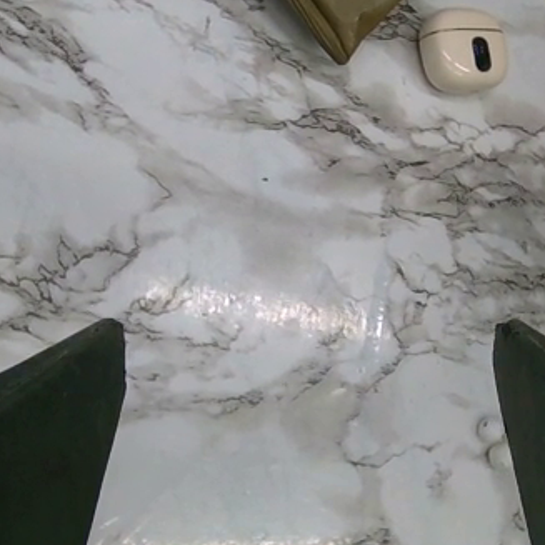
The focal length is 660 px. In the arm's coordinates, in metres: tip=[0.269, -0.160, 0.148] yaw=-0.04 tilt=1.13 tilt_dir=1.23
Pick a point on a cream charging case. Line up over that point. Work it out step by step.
Cream charging case: at (460, 39)
Where the gripper would land: (144, 350)
Gap right in the picture ≈ 0.149 m
Gap up in the picture ≈ 0.162 m
Picture right, in the arm's axes = (cos(yaw), sin(yaw)) = (cos(-0.04), sin(-0.04)) = (0.999, -0.040)
Picture up, in the arm's axes = (-sin(yaw), cos(yaw)) = (0.040, 0.999)
Move = gap right · picture right + gap up · picture up = 0.149 · (0.999, -0.040) + 0.162 · (0.040, 0.999) = (0.155, 0.156) m
Goal = tip + move = (0.269, -0.160) + (0.155, 0.156) = (0.424, -0.004) m
Distance to move = √(0.155² + 0.156²) = 0.220 m
Lined up to begin with (within 0.02 m)? 0.220 ≥ 0.02, so no
